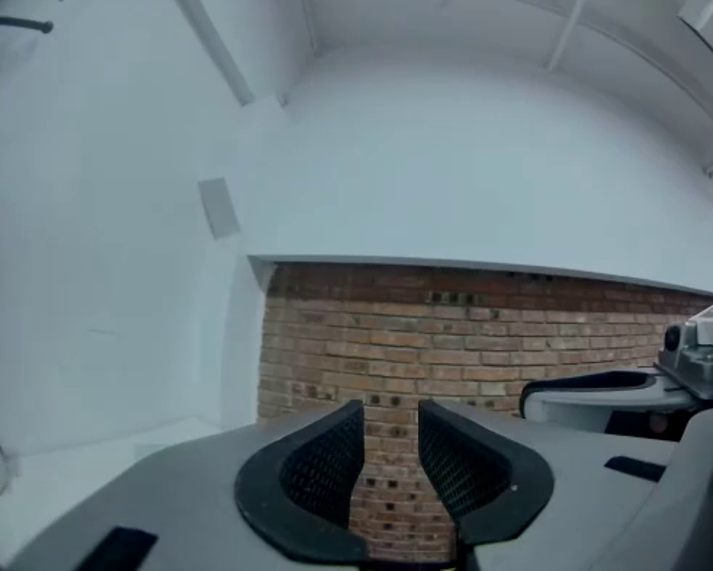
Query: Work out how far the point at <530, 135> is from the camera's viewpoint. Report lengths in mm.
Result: 746 millimeters
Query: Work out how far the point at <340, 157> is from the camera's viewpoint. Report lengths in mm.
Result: 890 millimeters
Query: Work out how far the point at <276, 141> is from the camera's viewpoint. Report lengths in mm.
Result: 982 millimeters
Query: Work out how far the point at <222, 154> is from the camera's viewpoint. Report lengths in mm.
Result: 775 millimeters
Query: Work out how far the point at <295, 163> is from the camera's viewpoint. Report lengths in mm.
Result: 928 millimeters
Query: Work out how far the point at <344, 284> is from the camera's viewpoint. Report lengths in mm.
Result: 919 millimeters
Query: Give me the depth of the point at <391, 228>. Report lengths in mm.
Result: 771 millimeters
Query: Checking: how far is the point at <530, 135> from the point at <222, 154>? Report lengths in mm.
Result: 1387 millimeters
